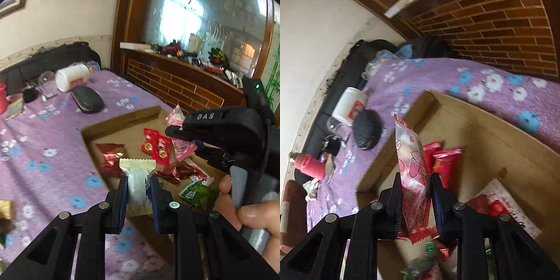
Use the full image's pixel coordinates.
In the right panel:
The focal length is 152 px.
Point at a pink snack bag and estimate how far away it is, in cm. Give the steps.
Pixel: (411, 164)
Edge pixels: (401, 178), (428, 175)
Size in the image = √((428 − 401)² + (178 − 175)²) = 27 px
Physical size ≈ 1.9 cm
Depth = focal length × physical size / size in the image = 152 × 1.9 / 27 = 10.7 cm
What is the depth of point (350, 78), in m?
1.277
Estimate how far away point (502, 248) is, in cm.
4.6
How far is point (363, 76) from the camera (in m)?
1.097
